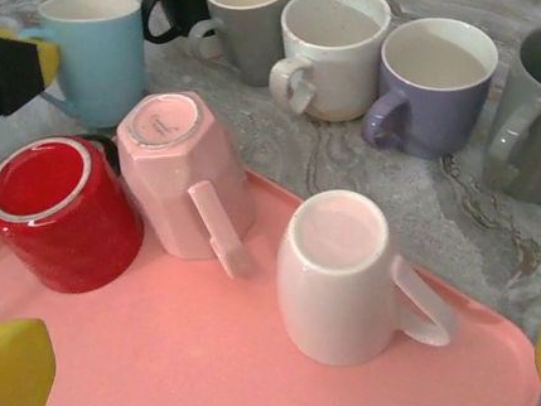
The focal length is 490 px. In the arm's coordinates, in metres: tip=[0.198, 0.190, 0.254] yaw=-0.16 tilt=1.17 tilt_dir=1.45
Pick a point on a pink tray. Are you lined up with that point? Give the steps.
Pink tray: pixel (201, 353)
Spot straight below the gripper: below the image
Gap right in the image: about -0.083 m
Gap up in the image: about 0.084 m
Image right, in the arm's axes = (cos(yaw), sin(yaw)) = (cos(-0.16), sin(-0.16)) = (0.987, -0.159)
Image up, in the arm's axes = (-sin(yaw), cos(yaw)) = (0.159, 0.987)
Move = gap right * image right + gap up * image up = -0.083 * (0.987, -0.159) + 0.084 * (0.159, 0.987) = (-0.069, 0.096) m
New position = tip + move = (0.198, 0.190) + (-0.069, 0.096) = (0.129, 0.286) m
Distance to move = sqrt((-0.069)^2 + 0.096^2) = 0.118 m
Lined up (within 0.02 m)? 0.118 >= 0.02, so no
